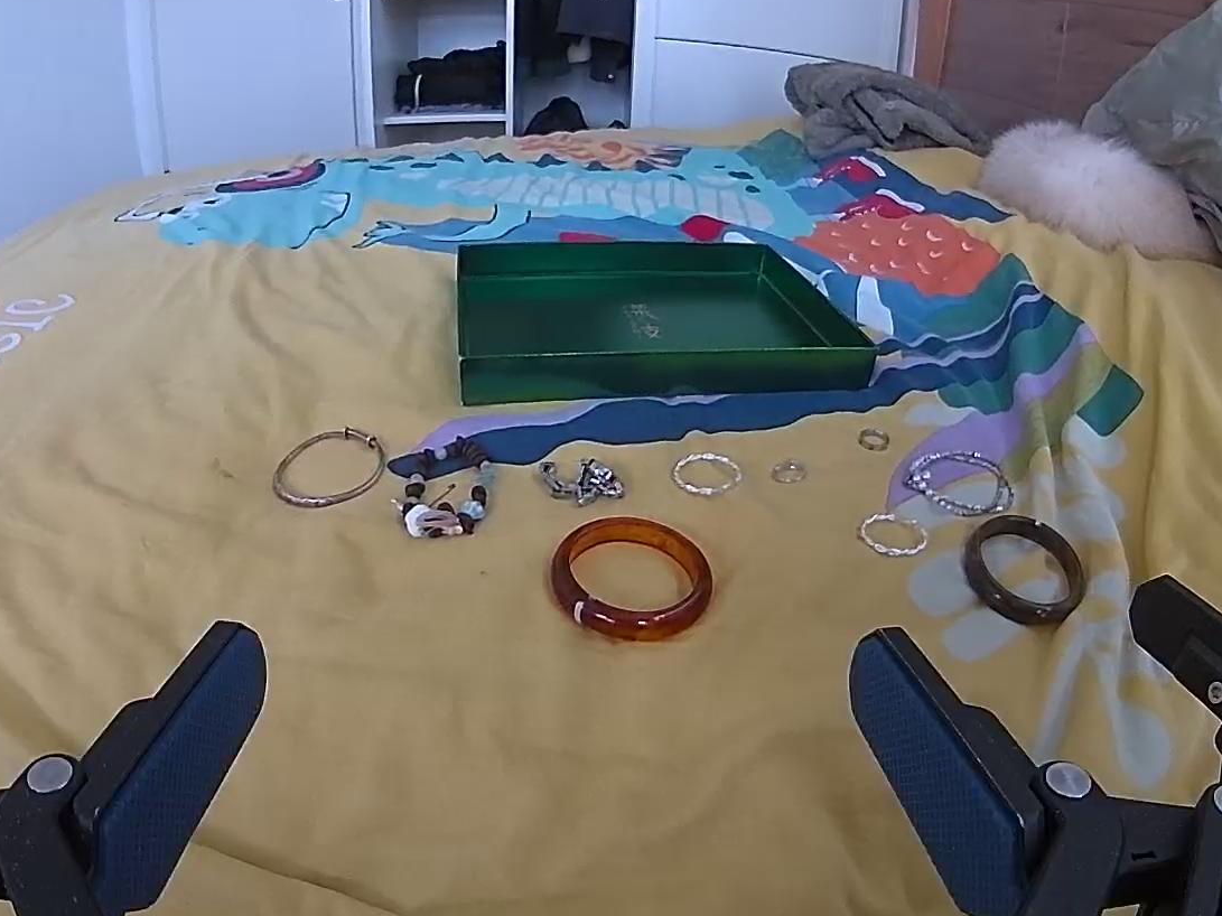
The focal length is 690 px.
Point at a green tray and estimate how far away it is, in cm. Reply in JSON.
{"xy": [655, 374], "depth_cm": 45.3}
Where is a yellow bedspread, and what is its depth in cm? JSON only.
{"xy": [17, 559], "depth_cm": 29.5}
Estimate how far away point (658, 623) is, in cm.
29.5
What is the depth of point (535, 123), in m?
1.908
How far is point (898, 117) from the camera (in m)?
0.892
